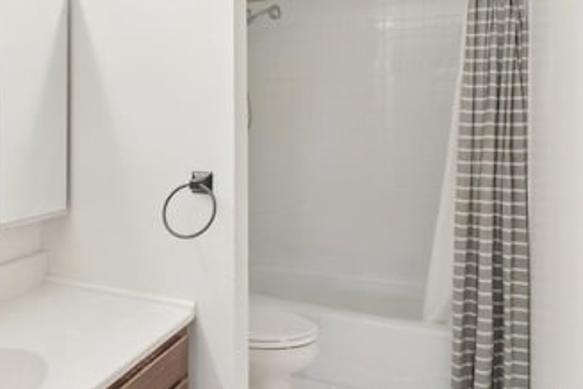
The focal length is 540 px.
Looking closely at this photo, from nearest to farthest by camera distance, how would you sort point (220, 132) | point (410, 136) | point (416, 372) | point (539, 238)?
point (220, 132)
point (539, 238)
point (416, 372)
point (410, 136)

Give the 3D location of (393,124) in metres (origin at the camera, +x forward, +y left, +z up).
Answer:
(3.44, -0.59, 0.44)

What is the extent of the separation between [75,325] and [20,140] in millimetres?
597

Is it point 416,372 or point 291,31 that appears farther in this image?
point 291,31

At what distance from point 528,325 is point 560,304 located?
0.80 meters

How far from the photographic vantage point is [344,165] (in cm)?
356

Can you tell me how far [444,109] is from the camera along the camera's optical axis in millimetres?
3339

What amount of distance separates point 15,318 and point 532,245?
201cm

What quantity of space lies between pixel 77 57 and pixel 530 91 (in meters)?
1.83

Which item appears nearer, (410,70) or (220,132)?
(220,132)

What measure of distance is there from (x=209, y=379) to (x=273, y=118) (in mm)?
2198

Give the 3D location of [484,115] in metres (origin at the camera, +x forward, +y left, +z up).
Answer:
(2.66, -0.84, 0.37)

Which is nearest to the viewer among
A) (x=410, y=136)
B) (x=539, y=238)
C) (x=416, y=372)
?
(x=539, y=238)

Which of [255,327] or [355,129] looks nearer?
[255,327]

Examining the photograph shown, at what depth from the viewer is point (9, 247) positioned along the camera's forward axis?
5.55 feet

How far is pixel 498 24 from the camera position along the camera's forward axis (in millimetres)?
2599

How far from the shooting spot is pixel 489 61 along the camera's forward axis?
2636 millimetres

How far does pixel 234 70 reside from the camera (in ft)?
5.13

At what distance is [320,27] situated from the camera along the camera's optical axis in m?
3.46

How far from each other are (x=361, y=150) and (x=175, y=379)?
223 centimetres

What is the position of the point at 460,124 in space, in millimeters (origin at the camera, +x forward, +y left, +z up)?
(2725, -765, 344)

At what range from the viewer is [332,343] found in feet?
9.72

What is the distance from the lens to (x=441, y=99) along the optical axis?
333 cm
